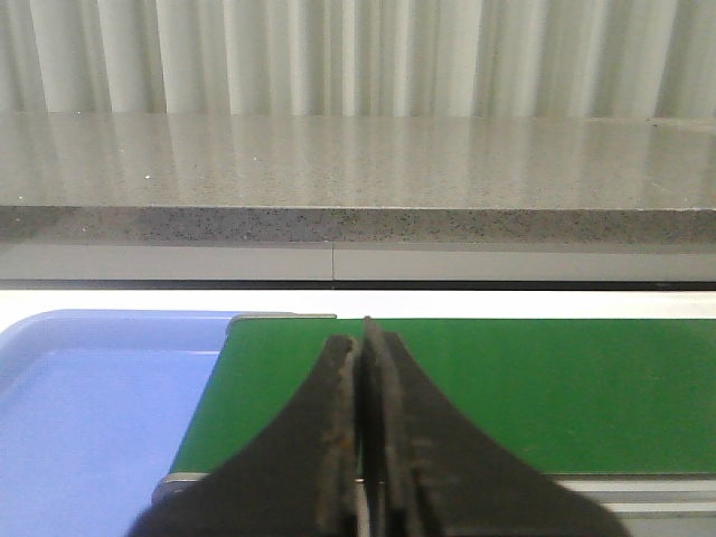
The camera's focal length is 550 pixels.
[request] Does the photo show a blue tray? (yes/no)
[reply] Yes.
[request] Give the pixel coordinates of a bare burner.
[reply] Not in frame.
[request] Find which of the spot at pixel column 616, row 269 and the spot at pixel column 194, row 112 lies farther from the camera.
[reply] The spot at pixel column 194, row 112.
